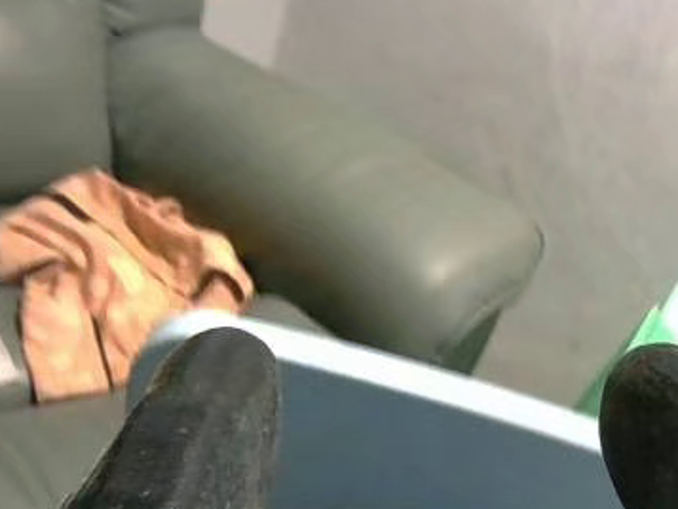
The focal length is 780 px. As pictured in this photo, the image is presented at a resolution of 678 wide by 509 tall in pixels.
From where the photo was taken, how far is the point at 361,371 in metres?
0.41

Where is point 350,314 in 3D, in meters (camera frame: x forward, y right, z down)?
(0.782, 0.014, 0.063)

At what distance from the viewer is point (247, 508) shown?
3.24 inches

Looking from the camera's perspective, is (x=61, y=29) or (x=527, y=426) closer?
(x=527, y=426)

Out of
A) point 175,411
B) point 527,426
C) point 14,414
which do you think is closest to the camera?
point 175,411

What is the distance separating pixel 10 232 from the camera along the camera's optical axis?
0.75m

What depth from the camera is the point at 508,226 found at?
0.83 meters

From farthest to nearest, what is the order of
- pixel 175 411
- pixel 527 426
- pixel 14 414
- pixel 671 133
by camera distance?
pixel 671 133 > pixel 14 414 > pixel 527 426 > pixel 175 411

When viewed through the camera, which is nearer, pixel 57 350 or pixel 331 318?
pixel 57 350

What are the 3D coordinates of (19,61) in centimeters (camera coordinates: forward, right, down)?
(86.9, -34.1, -20.5)

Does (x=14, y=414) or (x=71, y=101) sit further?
(x=71, y=101)

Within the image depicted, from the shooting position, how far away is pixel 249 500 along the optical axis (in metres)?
0.08

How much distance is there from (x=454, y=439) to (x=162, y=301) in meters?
0.42

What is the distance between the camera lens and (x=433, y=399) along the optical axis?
407mm

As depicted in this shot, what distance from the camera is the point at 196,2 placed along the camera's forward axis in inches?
41.48

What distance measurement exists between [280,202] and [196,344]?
738mm

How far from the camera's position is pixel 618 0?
40.96 inches

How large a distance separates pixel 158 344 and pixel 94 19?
645 mm

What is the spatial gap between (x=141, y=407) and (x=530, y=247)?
78.5 centimetres

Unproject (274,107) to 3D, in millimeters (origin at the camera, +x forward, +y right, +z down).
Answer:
(908, -72, -166)

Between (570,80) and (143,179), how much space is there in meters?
0.61

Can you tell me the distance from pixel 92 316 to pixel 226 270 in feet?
0.44

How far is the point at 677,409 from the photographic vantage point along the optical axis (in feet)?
0.26
